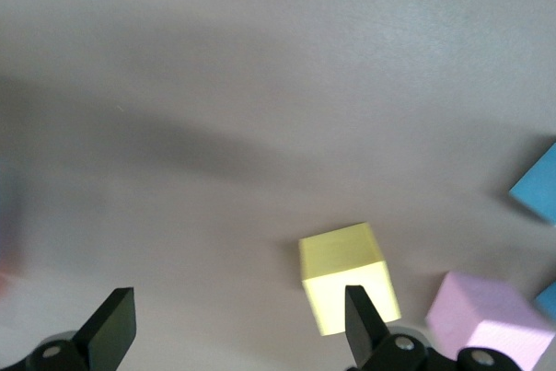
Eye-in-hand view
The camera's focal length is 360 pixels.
How far away along the pointing direction is the yellow block at (x=346, y=276) from the gripper fingertips?
[1] 4.7cm [2] 2.1cm [3] 10.2cm
3
Under 40cm from my fingertips to the pink block at (x=486, y=318)?
[1] Yes [2] No
1
Say whether the arm needs to shift left or right to align with the yellow block at (x=346, y=276).
[1] right [2] left
1
